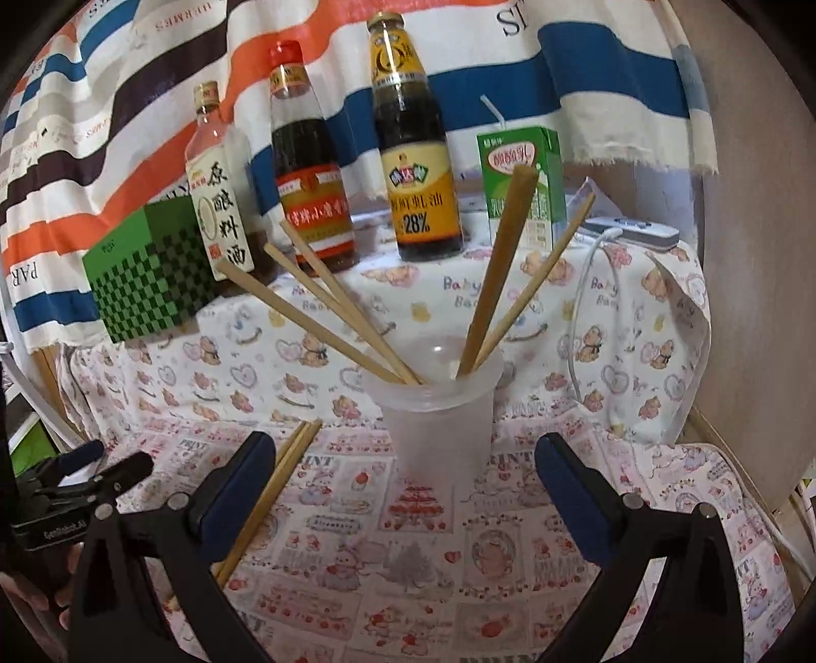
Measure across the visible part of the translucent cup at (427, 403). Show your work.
True span ≈ 11.9 cm
Edges: (415, 481), (438, 335)
Span in the image = sqrt((438 - 415)^2 + (481 - 335)^2) = 148 px
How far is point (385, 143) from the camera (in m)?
0.214
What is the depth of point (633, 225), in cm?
21.8
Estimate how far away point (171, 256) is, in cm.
24.0
